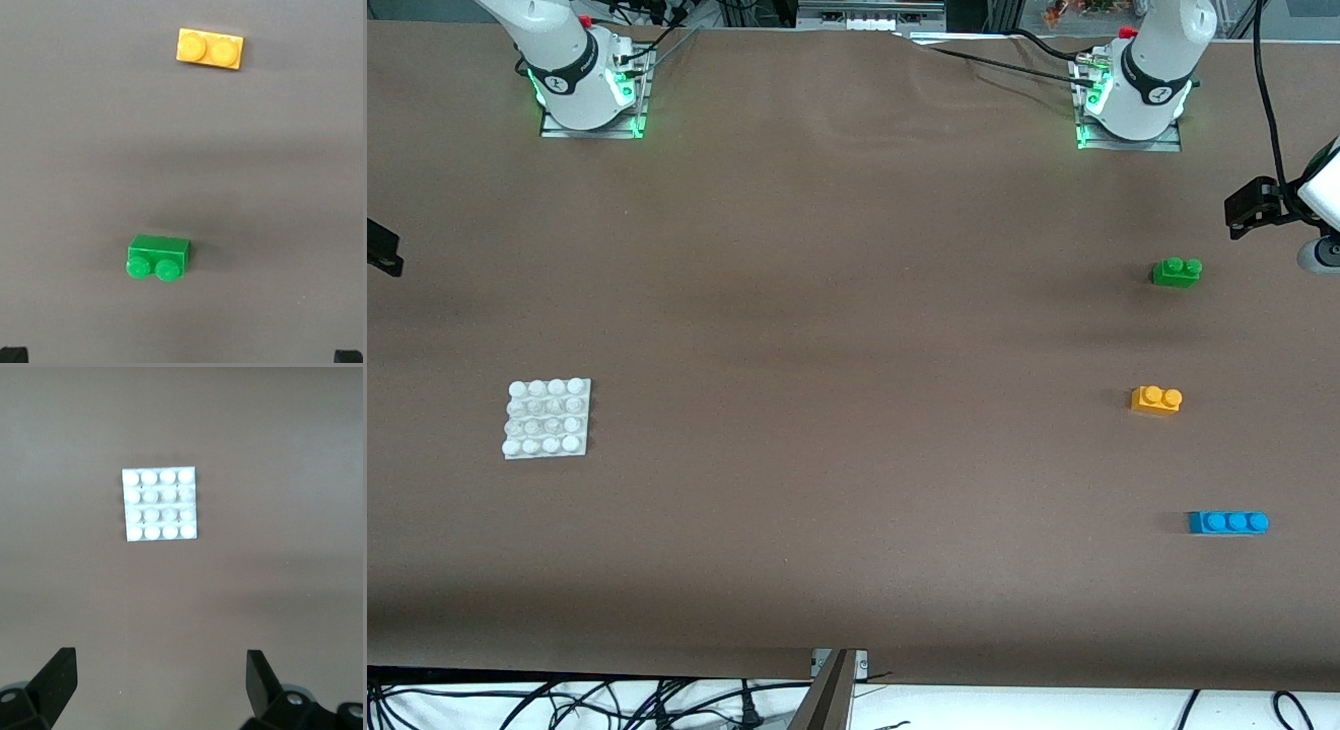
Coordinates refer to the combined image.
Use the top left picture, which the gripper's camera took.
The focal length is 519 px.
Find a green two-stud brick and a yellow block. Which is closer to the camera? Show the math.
Green two-stud brick: at (158, 256), depth ≈ 56.3 cm
Yellow block: at (210, 48), depth ≈ 49.7 cm
Depths: 49.7 < 56.3
Closer: yellow block
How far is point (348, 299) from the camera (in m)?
0.599
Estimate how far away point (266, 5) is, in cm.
52.2
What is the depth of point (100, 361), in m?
0.646
